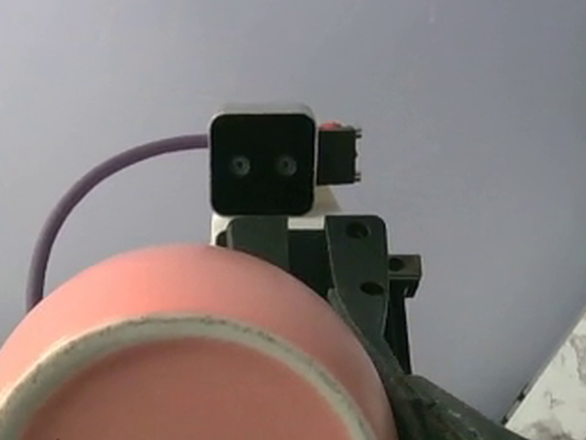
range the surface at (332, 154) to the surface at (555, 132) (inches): 19
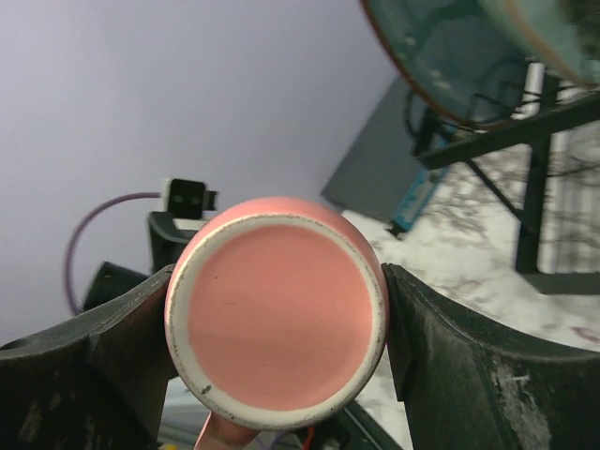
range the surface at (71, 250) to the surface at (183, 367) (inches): 27
